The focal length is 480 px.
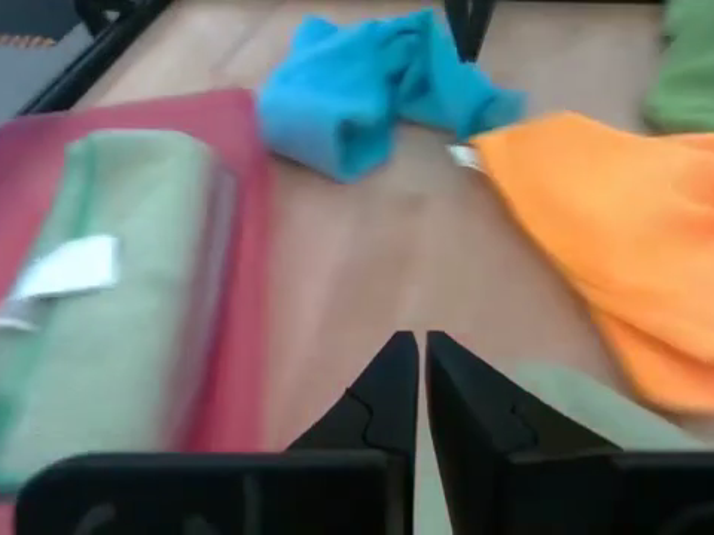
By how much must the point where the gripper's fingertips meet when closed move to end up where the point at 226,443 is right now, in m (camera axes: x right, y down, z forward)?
(-0.082, 0.071, 0.140)

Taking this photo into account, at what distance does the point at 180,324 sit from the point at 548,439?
0.22m

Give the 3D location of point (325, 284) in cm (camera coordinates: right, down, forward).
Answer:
(-2.0, 1.1, 30.7)

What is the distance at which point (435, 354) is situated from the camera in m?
0.09

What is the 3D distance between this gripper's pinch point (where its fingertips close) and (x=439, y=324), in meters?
0.17

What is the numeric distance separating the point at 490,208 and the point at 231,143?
0.18 meters

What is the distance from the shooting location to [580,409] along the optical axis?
0.708ft

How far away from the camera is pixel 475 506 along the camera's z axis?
0.07 m

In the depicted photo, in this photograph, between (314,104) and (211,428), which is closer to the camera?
(211,428)

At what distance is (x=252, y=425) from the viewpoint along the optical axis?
0.26m

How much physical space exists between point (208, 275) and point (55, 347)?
0.267 ft

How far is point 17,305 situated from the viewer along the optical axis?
0.25 meters

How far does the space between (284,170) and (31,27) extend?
3.00 m

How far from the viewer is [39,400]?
219 millimetres

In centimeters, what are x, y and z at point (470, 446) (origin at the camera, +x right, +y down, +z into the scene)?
(1.7, 2.7, 7.1)

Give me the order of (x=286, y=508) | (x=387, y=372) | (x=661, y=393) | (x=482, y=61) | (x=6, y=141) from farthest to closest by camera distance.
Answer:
1. (x=482, y=61)
2. (x=6, y=141)
3. (x=661, y=393)
4. (x=387, y=372)
5. (x=286, y=508)

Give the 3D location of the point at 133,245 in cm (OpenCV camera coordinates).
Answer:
(-12.4, -1.2, 27.1)

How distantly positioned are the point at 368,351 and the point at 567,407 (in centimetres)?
10.9

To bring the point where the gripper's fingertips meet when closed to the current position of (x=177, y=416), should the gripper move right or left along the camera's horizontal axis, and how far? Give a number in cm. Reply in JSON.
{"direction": "left", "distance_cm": 9.6}

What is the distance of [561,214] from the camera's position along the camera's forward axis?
0.28 metres

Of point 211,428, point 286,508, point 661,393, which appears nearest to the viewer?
point 286,508

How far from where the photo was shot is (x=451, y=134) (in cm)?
37.7

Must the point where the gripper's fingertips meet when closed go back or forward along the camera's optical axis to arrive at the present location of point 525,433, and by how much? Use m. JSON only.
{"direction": "back", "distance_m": 0.048}

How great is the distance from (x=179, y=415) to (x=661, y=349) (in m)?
0.24

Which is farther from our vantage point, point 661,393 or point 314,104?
point 314,104

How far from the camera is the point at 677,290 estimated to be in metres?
0.24

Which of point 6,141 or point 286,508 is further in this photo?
point 6,141
